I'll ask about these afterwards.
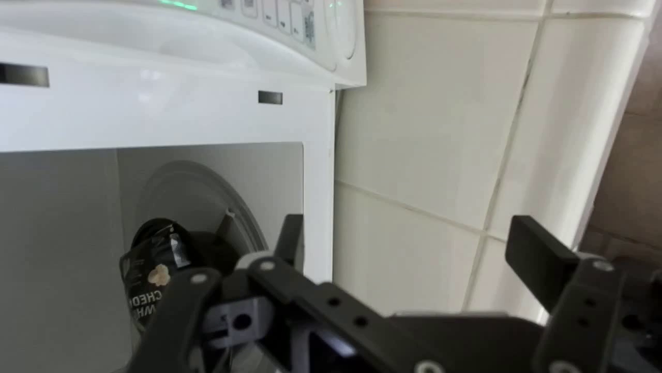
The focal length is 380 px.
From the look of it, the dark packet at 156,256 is 0.343m from the camera.
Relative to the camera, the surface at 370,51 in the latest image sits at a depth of 0.322m.
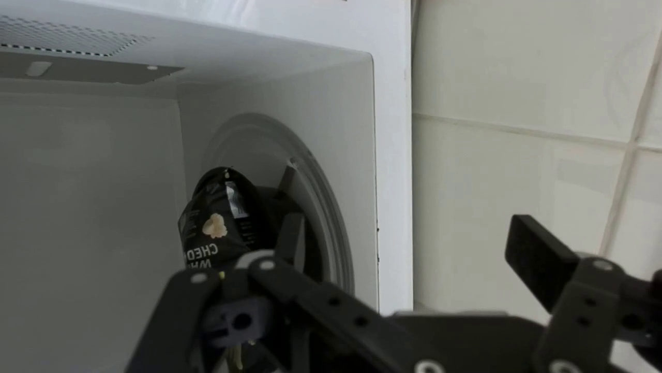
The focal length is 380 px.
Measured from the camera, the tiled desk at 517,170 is 0.252m away.
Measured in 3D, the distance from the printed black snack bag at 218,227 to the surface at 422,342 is 0.251m.
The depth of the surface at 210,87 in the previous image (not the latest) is 0.232m.
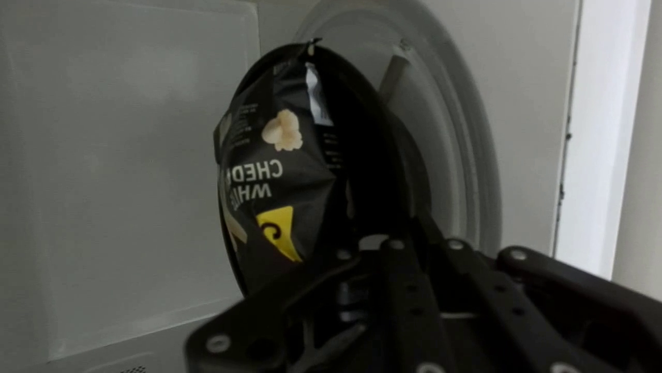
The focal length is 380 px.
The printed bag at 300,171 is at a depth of 0.160m.
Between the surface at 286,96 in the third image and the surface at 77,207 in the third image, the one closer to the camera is the surface at 286,96 in the third image.
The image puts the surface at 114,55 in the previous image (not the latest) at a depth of 0.260m.
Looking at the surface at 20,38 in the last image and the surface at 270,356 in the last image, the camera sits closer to the surface at 270,356 in the last image.
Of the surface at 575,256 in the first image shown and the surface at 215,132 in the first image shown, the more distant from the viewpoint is the surface at 215,132 in the first image shown.
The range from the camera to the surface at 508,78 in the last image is 0.163m.
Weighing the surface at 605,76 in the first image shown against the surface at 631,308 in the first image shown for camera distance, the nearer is the surface at 631,308 in the first image shown.
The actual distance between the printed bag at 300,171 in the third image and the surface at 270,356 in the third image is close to 0.086m.
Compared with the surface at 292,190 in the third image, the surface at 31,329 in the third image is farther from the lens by 0.203m.
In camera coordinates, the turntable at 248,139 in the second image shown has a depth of 0.399m.
